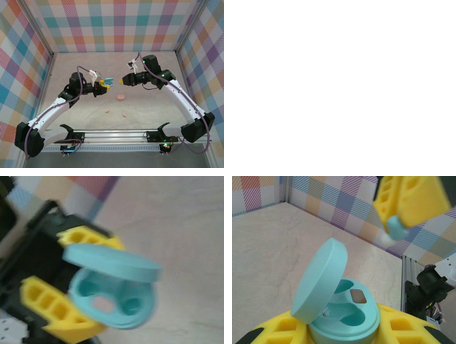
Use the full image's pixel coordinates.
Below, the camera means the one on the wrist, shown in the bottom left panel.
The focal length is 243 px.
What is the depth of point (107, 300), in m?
0.15
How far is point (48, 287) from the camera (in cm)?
16.7
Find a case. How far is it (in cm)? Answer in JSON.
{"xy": [115, 301], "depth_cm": 15.1}
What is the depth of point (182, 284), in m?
0.43
